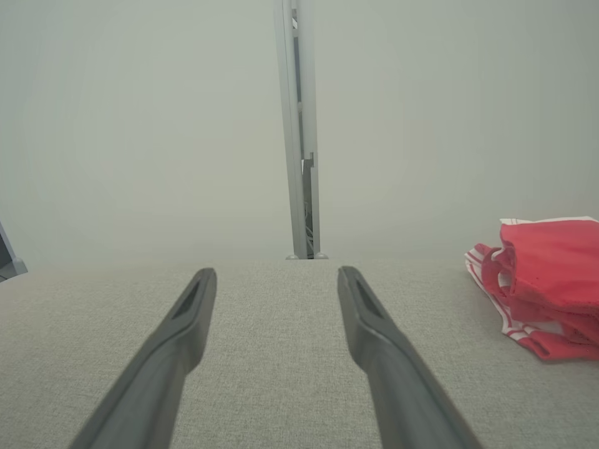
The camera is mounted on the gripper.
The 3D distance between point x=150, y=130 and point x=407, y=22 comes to 602 mm.
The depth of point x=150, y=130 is 746 mm.
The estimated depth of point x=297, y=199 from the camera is 778 mm.
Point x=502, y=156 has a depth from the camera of 686 mm.
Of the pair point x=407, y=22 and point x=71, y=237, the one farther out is point x=71, y=237.
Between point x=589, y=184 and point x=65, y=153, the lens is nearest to point x=589, y=184.
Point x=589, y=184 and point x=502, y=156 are 191 mm apart.
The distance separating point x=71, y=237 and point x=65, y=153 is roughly 261 mm.
